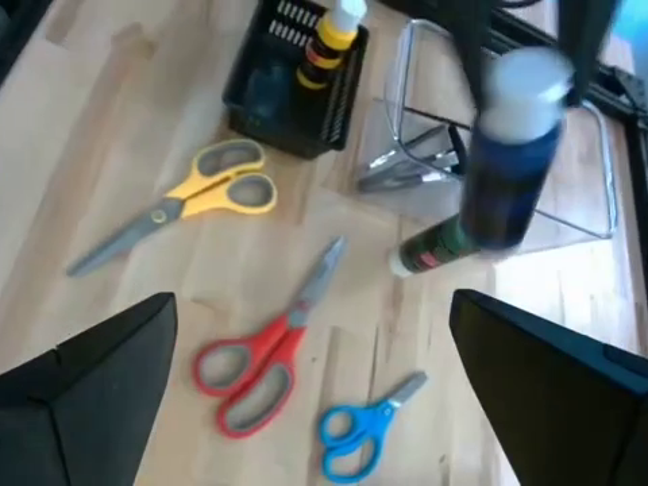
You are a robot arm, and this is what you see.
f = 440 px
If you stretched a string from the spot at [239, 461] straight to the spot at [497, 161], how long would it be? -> 27.5 cm or so.
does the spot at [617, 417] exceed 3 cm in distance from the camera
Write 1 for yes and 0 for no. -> 1
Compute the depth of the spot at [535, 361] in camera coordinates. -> About 8.1 cm from the camera.
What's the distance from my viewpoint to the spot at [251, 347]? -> Maybe 34.1 cm.
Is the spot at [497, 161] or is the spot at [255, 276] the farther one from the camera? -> Probably the spot at [255, 276].
